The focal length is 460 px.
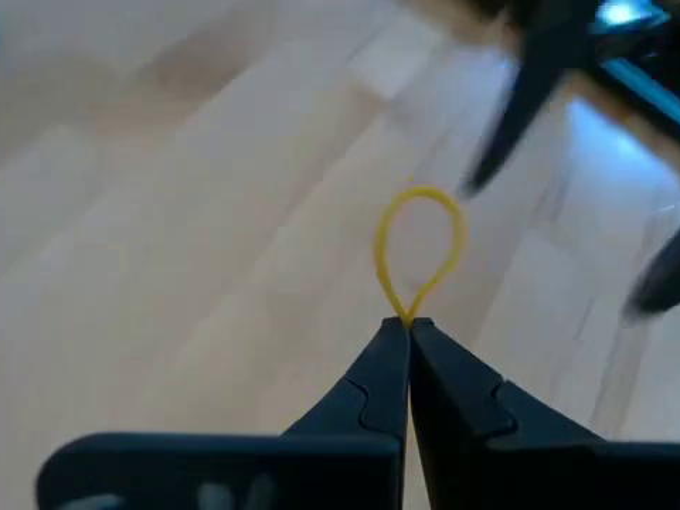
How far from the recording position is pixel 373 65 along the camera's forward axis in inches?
14.24

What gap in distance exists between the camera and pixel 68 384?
0.723 feet

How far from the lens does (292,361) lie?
0.831 ft

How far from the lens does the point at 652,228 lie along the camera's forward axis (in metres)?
0.377

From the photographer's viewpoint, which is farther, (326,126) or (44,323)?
(326,126)

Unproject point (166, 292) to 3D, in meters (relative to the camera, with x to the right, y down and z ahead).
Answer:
(-0.094, 0.020, 0.250)

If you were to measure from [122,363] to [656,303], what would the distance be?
8.90 inches

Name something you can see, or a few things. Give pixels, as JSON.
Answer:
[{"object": "yellow rubber band", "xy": [420, 254]}]

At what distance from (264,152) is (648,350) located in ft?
1.005

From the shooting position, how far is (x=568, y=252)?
0.341 metres

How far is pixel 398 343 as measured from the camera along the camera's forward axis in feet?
0.292

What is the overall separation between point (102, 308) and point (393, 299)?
0.525 feet

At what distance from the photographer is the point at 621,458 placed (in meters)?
0.033

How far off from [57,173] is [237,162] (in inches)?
3.96

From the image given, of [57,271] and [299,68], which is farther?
[299,68]

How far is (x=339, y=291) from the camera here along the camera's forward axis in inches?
10.94

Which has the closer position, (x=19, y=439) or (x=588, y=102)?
(x=19, y=439)

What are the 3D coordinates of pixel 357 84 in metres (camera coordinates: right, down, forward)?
(0.014, -0.130, 0.349)
